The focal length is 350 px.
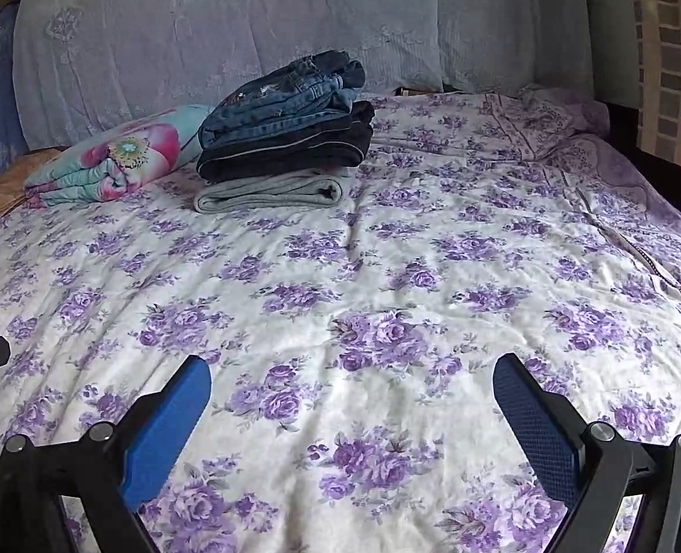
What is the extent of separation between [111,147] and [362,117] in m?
0.482

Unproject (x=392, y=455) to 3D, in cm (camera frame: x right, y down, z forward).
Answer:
(2.6, 9.4, 16.5)

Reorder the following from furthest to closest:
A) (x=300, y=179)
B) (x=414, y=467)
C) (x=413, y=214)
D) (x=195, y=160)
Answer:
(x=195, y=160)
(x=300, y=179)
(x=413, y=214)
(x=414, y=467)

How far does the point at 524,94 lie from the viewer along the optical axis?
69.4cm

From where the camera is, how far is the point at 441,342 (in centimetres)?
23.3

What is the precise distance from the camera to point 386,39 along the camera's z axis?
69.3 cm

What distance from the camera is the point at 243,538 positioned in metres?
0.126

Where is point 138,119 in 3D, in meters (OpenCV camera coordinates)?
(-0.586, -0.442, 0.822)

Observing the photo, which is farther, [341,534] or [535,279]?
[535,279]

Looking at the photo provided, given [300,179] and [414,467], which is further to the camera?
[300,179]

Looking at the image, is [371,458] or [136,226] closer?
[371,458]

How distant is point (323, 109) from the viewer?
1.423ft

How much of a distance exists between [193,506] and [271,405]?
7.8 centimetres

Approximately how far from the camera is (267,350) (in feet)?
0.777

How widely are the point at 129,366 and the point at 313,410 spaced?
14.2cm

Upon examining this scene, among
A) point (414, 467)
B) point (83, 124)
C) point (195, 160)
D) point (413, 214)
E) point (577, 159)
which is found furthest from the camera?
point (83, 124)

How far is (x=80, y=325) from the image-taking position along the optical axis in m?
0.266

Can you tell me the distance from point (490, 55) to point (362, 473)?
891mm

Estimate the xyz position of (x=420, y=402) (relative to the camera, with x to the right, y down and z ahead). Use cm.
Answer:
(4.6, 7.4, 19.2)

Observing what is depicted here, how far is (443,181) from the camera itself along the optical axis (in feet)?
1.704

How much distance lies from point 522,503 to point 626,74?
971mm

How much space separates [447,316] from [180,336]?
20.5cm

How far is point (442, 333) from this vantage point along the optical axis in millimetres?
241
